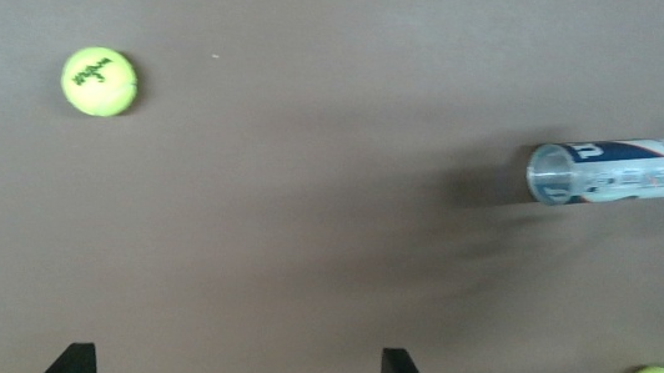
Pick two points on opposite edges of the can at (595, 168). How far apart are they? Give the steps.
Real span ≈ 7.1 cm
Opposite edges: (595, 143), (597, 202)
Span in the image = √((597 − 595)² + (202 − 143)²) = 59 px
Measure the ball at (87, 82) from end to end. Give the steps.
Real span ≈ 7.1 cm
Opposite edges: (61, 82), (136, 82)
Span in the image = 136 − 61 = 75 px
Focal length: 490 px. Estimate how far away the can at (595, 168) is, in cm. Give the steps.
Depth = focal length × real span ÷ span in the image = 490 × 7.1 ÷ 59 = 59.0 cm
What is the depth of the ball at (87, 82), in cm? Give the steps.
Depth = focal length × real span ÷ span in the image = 490 × 7.1 ÷ 75 = 46.4 cm
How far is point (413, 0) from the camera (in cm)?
55.0
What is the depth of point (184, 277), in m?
0.59
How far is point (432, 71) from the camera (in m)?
0.57
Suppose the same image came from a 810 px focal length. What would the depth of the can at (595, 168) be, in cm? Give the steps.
Depth = focal length × real span ÷ span in the image = 810 × 7.1 ÷ 59 = 97.5 cm
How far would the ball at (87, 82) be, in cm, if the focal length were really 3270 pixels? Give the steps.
Depth = focal length × real span ÷ span in the image = 3270 × 7.1 ÷ 75 = 309.6 cm
